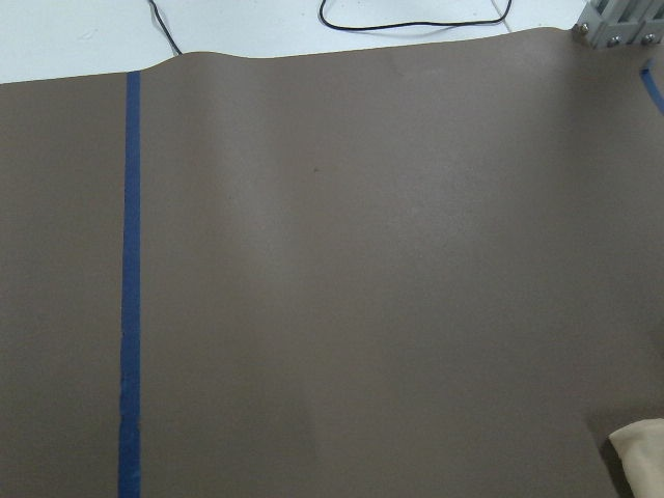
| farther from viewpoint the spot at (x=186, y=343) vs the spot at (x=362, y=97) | the spot at (x=362, y=97) |
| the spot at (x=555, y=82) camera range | 381 millimeters |
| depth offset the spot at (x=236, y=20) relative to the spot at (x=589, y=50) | 168 millimeters |
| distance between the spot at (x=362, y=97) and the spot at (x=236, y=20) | 290 millimeters |
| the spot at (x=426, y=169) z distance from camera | 332 millimeters |
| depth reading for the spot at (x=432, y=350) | 267 millimeters |
